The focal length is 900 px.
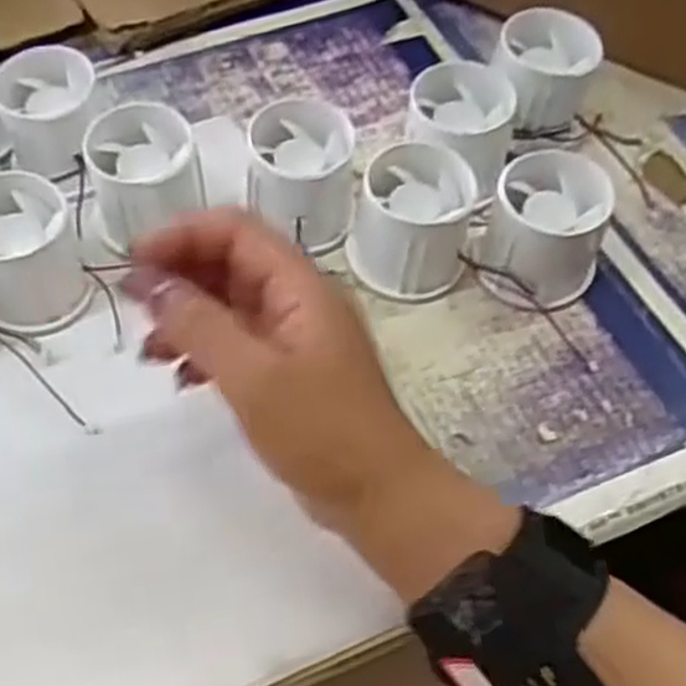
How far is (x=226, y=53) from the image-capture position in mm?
538

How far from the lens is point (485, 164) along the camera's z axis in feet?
1.518

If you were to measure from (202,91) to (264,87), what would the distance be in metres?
0.035

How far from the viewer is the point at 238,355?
29.3 centimetres

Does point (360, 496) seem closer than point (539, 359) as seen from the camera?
Yes

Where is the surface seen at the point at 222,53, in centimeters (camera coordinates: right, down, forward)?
(-7.0, -16.4, 53.7)

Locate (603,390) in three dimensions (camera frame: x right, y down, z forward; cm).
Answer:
(11.9, 2.3, 42.0)

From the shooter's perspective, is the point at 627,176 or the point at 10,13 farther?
the point at 10,13

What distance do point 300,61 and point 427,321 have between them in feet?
0.631

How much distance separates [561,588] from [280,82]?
1.141 ft

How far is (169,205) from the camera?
0.423m

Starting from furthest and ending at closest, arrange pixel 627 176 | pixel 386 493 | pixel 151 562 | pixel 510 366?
pixel 627 176
pixel 510 366
pixel 151 562
pixel 386 493

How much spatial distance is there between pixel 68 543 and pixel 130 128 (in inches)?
8.00

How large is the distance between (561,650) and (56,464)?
22.8 cm

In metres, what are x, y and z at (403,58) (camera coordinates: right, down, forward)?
(0.034, -0.161, 0.543)

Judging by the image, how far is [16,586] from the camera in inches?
14.07

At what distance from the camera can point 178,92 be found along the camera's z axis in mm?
516

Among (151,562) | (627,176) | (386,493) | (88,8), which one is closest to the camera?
(386,493)

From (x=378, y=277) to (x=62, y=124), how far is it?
0.169 meters

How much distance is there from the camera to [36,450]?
384 millimetres

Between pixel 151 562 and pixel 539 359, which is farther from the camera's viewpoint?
pixel 539 359

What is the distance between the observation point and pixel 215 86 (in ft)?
1.705

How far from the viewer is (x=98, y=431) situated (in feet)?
1.279
